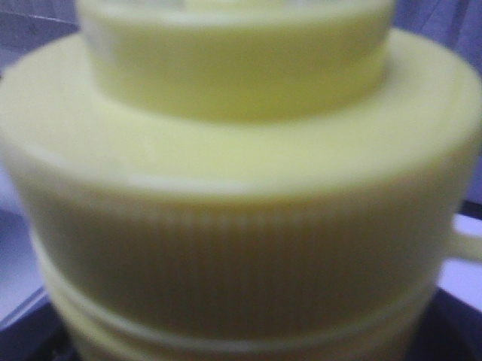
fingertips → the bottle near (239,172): 3.2 cm
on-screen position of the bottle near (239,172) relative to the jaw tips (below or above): above
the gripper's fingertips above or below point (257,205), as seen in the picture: below
